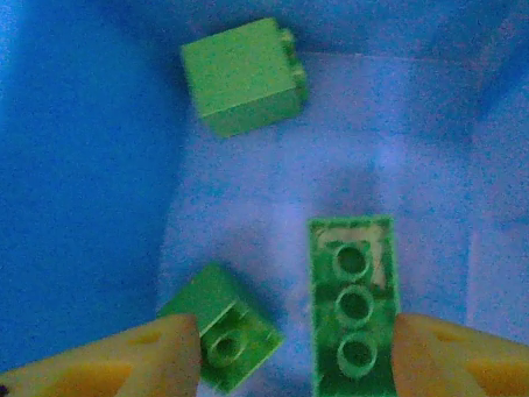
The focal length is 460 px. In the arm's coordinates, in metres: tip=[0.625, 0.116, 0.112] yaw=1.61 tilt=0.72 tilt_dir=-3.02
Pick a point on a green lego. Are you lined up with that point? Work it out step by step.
Green lego: pixel (244, 70)
Spot straight below the gripper: (311, 315)
Error right in the picture ≈ -0.022 m
Error up in the picture ≈ 0.090 m
Picture right, in the arm's axes = (cos(yaw), sin(yaw)) = (cos(1.61), sin(1.61)) = (-0.039, 0.999)
Picture up, in the arm's axes = (-sin(yaw), cos(yaw)) = (-0.999, -0.039)
Move = error right × picture right + error up × picture up = -0.022 × (-0.039, 0.999) + 0.090 × (-0.999, -0.039) = (-0.089, -0.025) m
Target = tip + move = (0.625, 0.116) + (-0.089, -0.025) = (0.536, 0.091) m
Length of the move = √((-0.089)² + (-0.025)²) = 0.092 m
Lined up (within 0.02 m)? 0.092 ≥ 0.02, so no
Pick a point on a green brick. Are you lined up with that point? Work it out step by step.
Green brick: pixel (238, 338)
Spot straight below the gripper: (311, 315)
Error right in the picture ≈ -0.027 m
Error up in the picture ≈ -0.008 m
Picture right, in the arm's axes = (cos(yaw), sin(yaw)) = (cos(1.61), sin(1.61)) = (-0.039, 0.999)
Picture up, in the arm's axes = (-sin(yaw), cos(yaw)) = (-0.999, -0.039)
Move = error right × picture right + error up × picture up = -0.027 × (-0.039, 0.999) + (-0.008) × (-0.999, -0.039) = (0.009, -0.027) m
Target = tip + move = (0.625, 0.116) + (0.009, -0.027) = (0.634, 0.089) m
Length of the move = √(0.009² + (-0.027)²) = 0.028 m
Lined up (within 0.02 m)? 0.028 ≥ 0.02, so no
